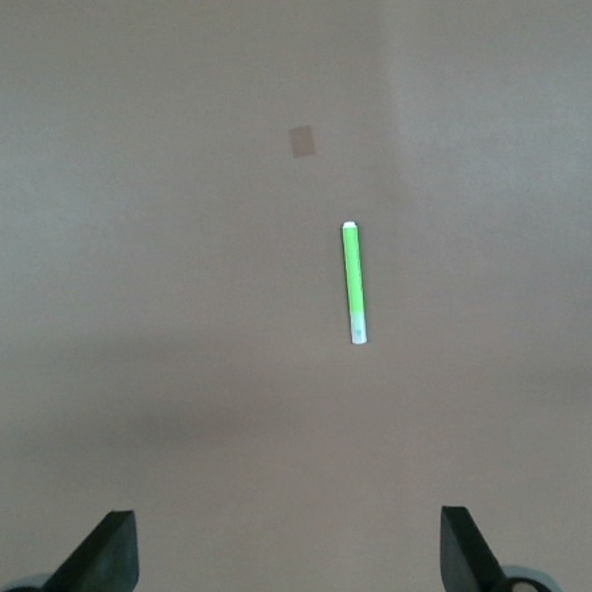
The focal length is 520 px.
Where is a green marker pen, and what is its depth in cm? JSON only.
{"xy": [350, 228], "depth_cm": 54.7}
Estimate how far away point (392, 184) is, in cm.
54.6
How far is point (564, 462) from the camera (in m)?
0.598
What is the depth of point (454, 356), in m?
0.577
